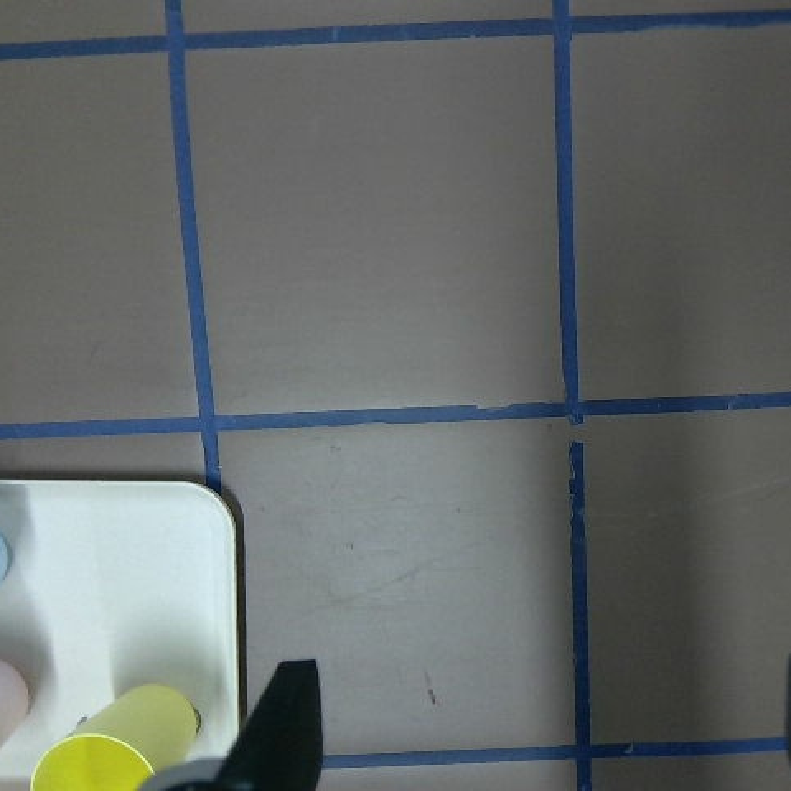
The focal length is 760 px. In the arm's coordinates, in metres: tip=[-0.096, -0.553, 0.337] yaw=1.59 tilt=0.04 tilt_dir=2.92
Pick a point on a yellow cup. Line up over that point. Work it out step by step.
Yellow cup: pixel (144, 732)
Going straight down, the gripper lands at: (508, 448)
Error right in the picture ≈ -0.224 m
Error up in the picture ≈ -0.161 m
Picture right, in the arm's axes = (cos(yaw), sin(yaw)) = (cos(1.59), sin(1.59)) = (-0.019, 1.000)
Picture up, in the arm's axes = (-sin(yaw), cos(yaw)) = (-1.000, -0.019)
Move = error right * picture right + error up * picture up = -0.224 * (-0.019, 1.000) + (-0.161) * (-1.000, -0.019) = (0.165, -0.221) m
Target = tip + move = (-0.096, -0.553) + (0.165, -0.221) = (0.069, -0.774) m
Length of the move = sqrt(0.165^2 + (-0.221)^2) = 0.276 m
Lined up already (within 0.02 m)? 0.276 >= 0.02, so no
